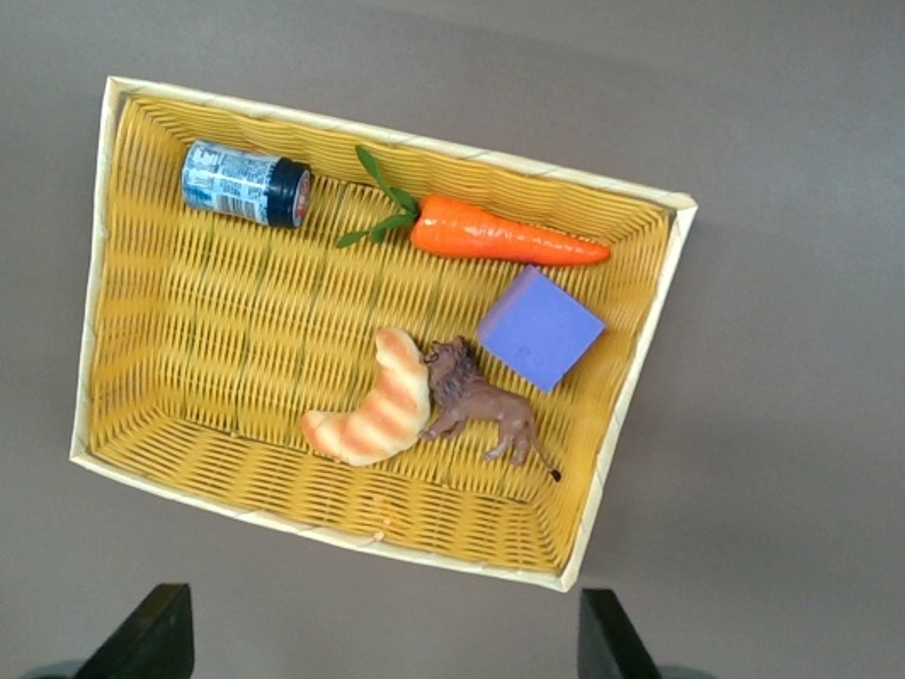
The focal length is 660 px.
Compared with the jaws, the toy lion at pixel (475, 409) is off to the right.
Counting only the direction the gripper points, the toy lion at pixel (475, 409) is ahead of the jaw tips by 32.9 cm.
